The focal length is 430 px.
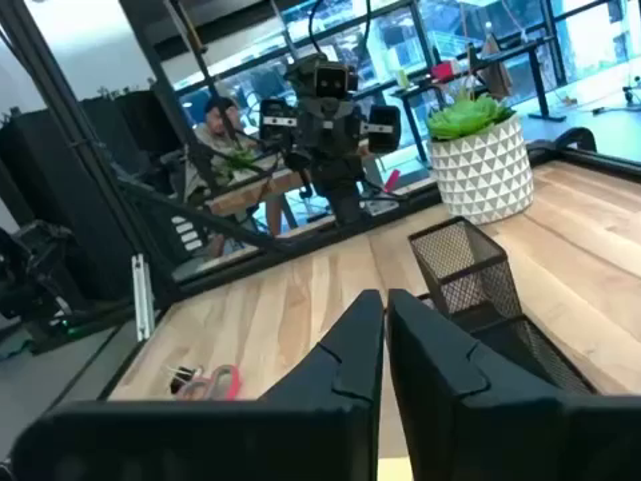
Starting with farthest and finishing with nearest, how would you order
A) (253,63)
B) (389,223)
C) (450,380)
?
(253,63)
(389,223)
(450,380)

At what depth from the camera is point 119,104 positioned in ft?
10.19

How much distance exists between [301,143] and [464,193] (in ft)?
0.77

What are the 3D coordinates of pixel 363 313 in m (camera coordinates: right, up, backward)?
(0.009, -0.015, -0.090)

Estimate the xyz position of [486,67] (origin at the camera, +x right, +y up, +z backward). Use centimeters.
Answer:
(152.2, 158.3, -387.9)

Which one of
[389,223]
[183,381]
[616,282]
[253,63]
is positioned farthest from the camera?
[253,63]

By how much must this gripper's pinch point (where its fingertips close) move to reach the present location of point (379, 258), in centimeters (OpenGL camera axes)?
(6.7, -0.7, -50.9)

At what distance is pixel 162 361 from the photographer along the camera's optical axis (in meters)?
0.59

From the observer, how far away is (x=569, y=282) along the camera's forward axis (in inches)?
15.86

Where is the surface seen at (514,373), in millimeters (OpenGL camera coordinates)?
(29, -20, -64)

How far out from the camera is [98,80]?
3.16 m

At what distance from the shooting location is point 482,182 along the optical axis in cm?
57.2

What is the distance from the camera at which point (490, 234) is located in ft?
1.83

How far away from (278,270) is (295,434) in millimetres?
701

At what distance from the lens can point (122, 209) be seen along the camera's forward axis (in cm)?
74.4

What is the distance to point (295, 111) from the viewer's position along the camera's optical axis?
1.914ft

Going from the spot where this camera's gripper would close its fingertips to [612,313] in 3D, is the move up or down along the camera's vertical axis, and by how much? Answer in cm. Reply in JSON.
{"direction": "down", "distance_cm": 4.2}

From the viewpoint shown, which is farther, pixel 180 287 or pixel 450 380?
pixel 180 287

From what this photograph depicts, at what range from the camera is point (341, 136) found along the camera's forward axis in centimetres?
56.2

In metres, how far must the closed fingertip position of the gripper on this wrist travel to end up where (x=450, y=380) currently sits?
0.04

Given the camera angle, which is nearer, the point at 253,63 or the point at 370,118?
the point at 370,118

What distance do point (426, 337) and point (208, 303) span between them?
679mm

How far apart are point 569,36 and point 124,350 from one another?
14.766 feet

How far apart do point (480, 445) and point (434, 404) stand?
0.64 inches

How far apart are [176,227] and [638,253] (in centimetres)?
71.9

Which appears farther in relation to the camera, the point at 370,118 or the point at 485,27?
the point at 485,27

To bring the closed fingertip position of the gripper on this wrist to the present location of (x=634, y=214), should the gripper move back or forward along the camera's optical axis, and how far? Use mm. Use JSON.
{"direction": "forward", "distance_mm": 353}
